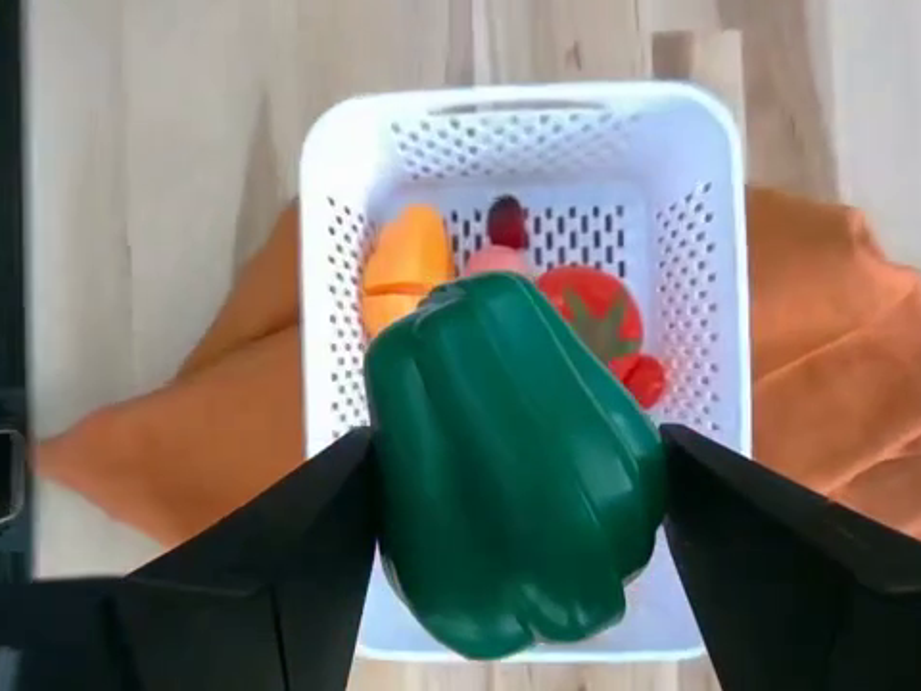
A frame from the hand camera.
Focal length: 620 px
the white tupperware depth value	225 millimeters
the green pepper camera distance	84 millimeters
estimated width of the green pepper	41 millimeters
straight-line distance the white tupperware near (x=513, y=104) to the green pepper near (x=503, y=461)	175 millimeters
